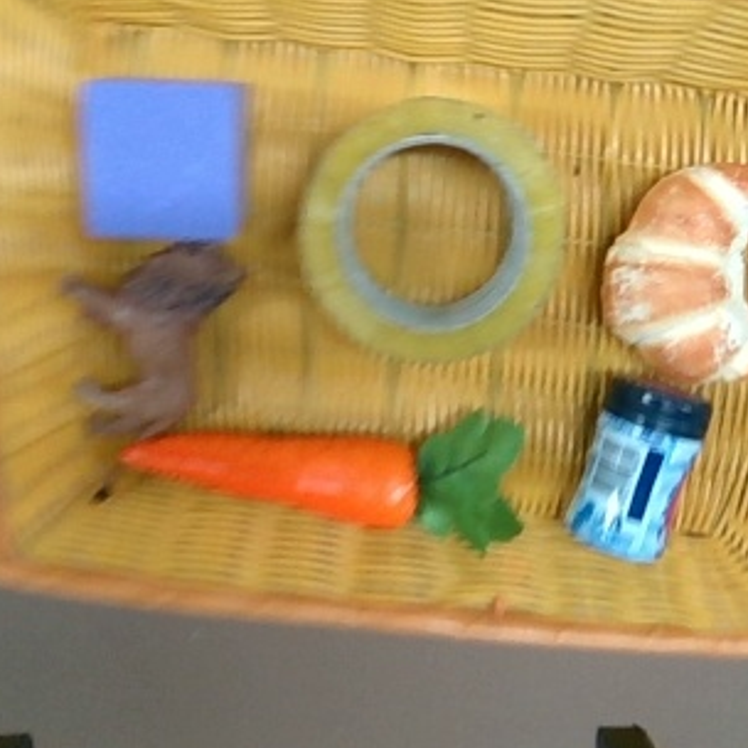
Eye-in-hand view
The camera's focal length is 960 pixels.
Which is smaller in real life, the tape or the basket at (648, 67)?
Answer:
The tape
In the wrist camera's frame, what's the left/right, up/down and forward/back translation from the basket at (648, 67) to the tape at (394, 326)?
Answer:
11.1 centimetres left, then 11.3 centimetres down, then 0.1 centimetres back
